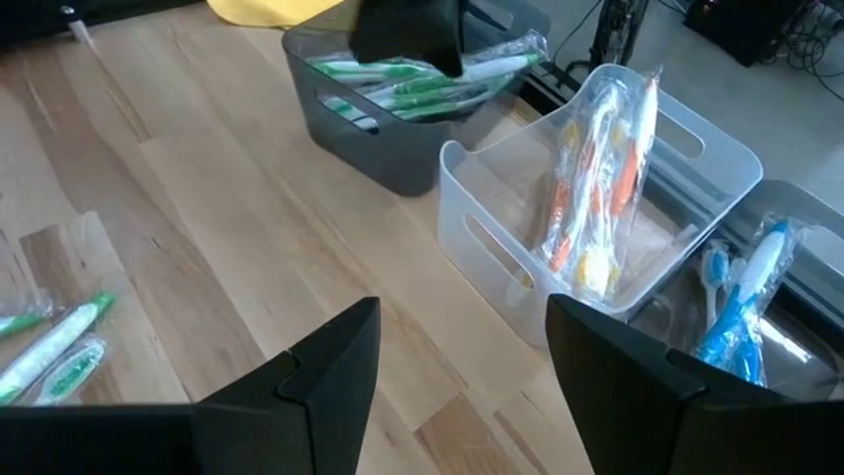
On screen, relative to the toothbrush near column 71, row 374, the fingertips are higher.
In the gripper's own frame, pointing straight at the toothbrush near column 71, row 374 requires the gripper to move down.
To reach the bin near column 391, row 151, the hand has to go left.
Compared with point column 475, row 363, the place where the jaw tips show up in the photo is higher.
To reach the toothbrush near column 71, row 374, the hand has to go left.
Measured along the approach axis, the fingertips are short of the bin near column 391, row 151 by 8 inches.
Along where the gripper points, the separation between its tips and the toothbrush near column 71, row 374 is 3 inches.
